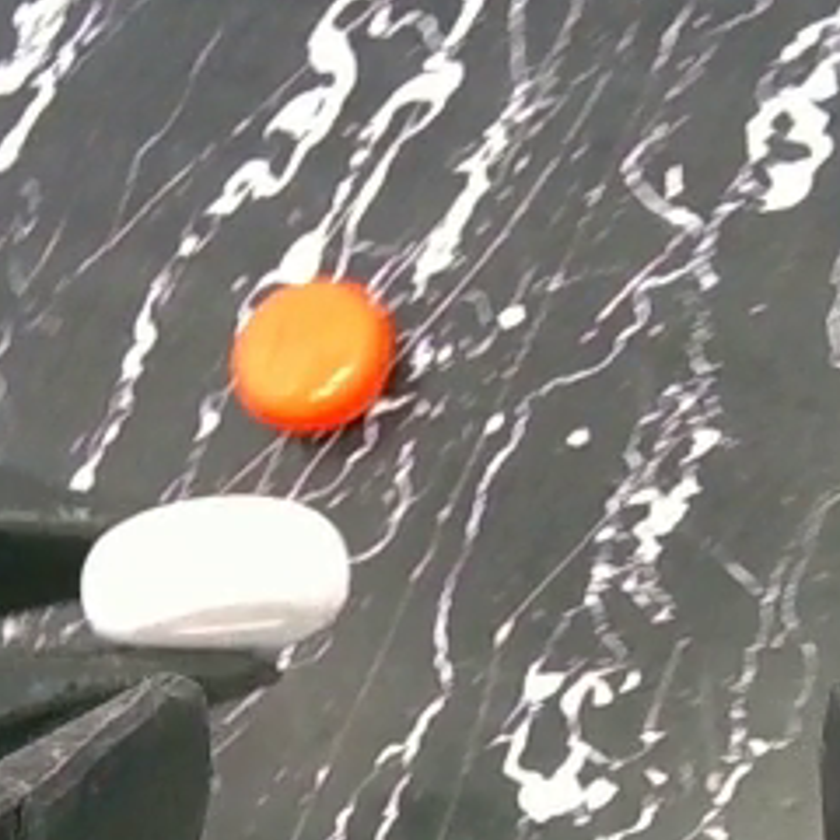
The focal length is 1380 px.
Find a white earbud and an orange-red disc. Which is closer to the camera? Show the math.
White earbud: pixel (246, 572), depth ~ 24.8 cm
Orange-red disc: pixel (316, 344), depth ~ 40.8 cm
Compare the depths: 24.8 < 40.8
Answer: white earbud
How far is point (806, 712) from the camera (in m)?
0.35
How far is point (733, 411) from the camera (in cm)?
38.7
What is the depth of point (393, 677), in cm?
38.4
